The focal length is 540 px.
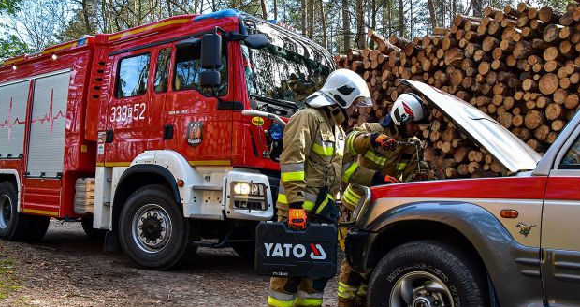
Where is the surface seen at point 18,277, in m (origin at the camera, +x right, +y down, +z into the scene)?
(-2.75, 1.26, 5.48)

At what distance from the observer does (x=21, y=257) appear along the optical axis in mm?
6599

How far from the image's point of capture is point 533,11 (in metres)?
6.04

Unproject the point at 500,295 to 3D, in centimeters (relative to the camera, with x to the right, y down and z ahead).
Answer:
(112, 75, 288)

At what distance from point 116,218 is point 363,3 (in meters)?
14.1

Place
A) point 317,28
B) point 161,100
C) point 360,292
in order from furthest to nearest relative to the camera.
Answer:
point 317,28, point 161,100, point 360,292

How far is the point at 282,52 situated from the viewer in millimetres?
6296

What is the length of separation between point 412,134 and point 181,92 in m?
2.66

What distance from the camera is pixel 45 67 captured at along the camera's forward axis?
319 inches

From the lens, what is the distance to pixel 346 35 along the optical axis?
58.4 feet

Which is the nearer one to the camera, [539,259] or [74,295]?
[539,259]

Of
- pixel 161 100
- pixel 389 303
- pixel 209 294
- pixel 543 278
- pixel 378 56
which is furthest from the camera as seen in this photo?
pixel 378 56

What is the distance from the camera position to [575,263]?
263 centimetres

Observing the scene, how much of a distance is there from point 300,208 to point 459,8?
20.7 metres

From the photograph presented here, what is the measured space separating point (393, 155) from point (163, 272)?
9.83 ft

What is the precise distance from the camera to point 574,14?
5663 millimetres

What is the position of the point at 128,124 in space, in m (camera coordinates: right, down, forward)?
(-1.96, -0.36, 6.58)

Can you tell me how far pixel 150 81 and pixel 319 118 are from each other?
10.6 feet

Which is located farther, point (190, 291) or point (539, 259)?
point (190, 291)

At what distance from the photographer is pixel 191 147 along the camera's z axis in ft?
19.5

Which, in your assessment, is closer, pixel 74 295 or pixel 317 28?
pixel 74 295

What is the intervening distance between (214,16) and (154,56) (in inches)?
39.3

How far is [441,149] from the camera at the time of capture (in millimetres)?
6703
